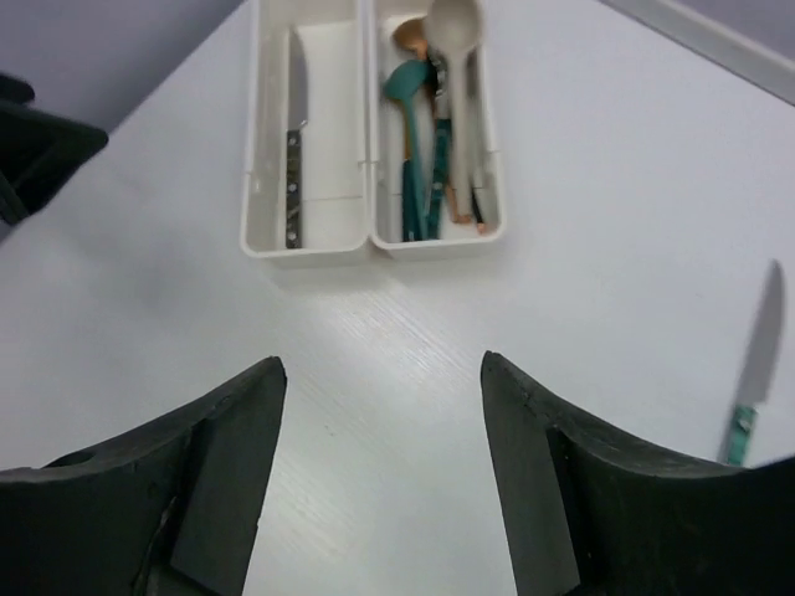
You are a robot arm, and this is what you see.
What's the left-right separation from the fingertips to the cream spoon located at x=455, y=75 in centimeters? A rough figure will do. Right by 5 cm
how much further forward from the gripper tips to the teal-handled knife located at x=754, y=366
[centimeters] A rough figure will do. 11 cm
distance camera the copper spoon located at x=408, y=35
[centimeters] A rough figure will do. 45 cm
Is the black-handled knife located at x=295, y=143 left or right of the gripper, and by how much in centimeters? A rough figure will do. Left by 9 cm
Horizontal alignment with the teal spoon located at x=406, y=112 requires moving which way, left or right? Right
